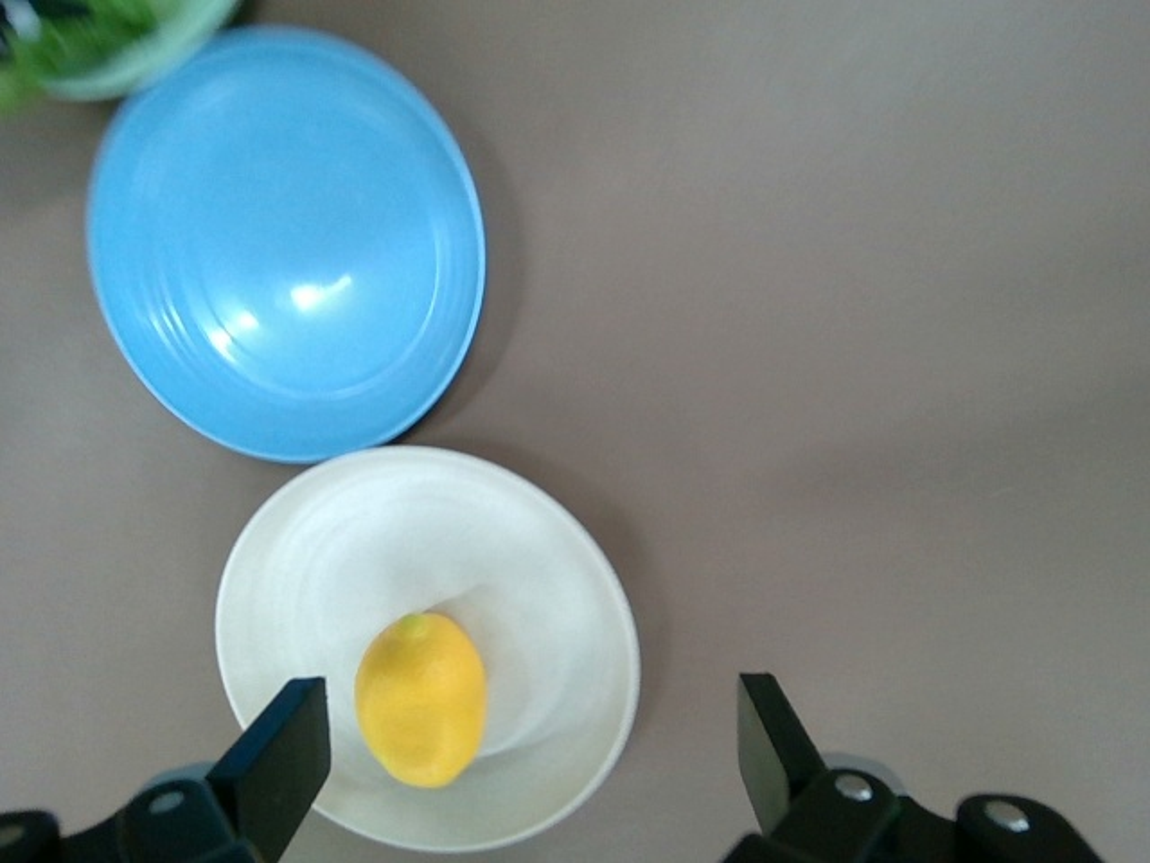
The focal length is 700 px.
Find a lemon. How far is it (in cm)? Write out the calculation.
Pixel: (423, 702)
Edge pixels: (421, 613), (421, 786)
Span in the image = 786 − 613 = 173 px
Real span ≈ 8.2 cm
Depth = focal length × real span / span in the image = 700 × 8.2 / 173 = 33.2 cm
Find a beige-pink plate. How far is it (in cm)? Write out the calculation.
Pixel: (556, 592)
Edge pixels: (284, 487), (576, 807)
Span in the image = √((576 − 284)² + (807 − 487)²) = 433 px
Real span ≈ 22.0 cm
Depth = focal length × real span / span in the image = 700 × 22.0 / 433 = 35.6 cm
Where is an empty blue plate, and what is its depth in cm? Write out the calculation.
Pixel: (288, 234)
Edge pixels: (168, 74), (415, 423)
Span in the image = √((415 − 168)² + (423 − 74)²) = 428 px
Real span ≈ 19.9 cm
Depth = focal length × real span / span in the image = 700 × 19.9 / 428 = 32.5 cm
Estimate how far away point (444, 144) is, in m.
0.317
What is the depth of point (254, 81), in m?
0.324
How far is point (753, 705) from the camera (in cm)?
13.3
